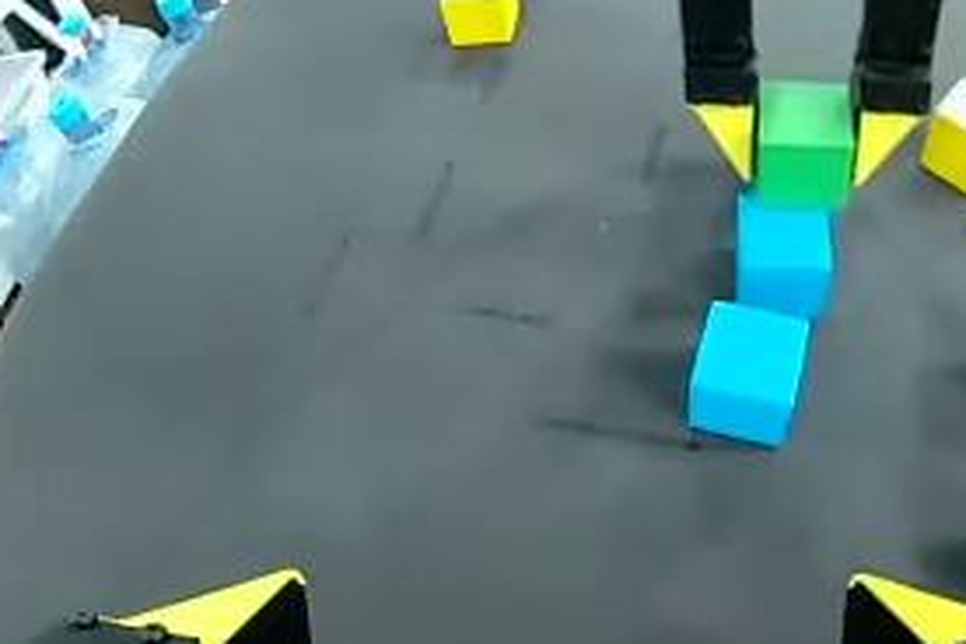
### In a NumPy image array indexed as img[row, col] with row 0 at the top, is the row index of the blue cube at [743, 379] smaller than that of the green cube at [806, 127]?
no

### Would panning the wrist camera slightly right bring the green cube at [806, 127] nearer the image centre?
yes

